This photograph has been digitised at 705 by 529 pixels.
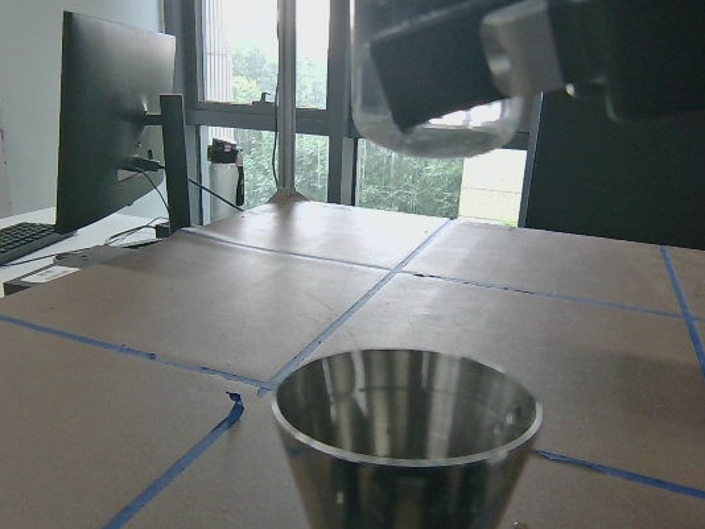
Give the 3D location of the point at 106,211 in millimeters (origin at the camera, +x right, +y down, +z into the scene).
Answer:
(-423, -91, 1052)

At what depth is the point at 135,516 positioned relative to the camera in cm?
40.4

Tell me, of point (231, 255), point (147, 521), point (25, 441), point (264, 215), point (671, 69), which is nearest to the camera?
point (671, 69)

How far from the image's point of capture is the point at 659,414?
22.18 inches

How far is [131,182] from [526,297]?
2.418 ft

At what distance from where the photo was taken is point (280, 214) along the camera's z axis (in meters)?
1.262

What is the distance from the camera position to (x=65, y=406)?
0.528 metres

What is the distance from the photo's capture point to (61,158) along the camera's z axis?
88.2 centimetres

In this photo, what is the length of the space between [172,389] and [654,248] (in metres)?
0.932

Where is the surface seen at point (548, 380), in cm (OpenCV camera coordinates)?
(19.7, 11.7, 61.9)

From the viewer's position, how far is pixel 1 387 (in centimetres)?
55.3

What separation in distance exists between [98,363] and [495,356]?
1.353 feet

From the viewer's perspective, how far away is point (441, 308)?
0.799 meters

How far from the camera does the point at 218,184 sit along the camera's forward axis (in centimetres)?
133.5

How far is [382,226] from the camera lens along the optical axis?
1208 millimetres

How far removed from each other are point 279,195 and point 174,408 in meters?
0.890

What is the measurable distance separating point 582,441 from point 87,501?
0.388m

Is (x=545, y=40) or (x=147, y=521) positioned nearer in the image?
(x=545, y=40)

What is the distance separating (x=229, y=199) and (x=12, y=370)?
31.50 inches

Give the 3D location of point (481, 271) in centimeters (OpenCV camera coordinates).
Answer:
(20.2, 1.0, 96.4)

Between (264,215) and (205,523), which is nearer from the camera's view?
(205,523)

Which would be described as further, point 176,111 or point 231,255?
point 176,111

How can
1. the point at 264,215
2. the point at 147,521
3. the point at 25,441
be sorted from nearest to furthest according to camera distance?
the point at 147,521, the point at 25,441, the point at 264,215
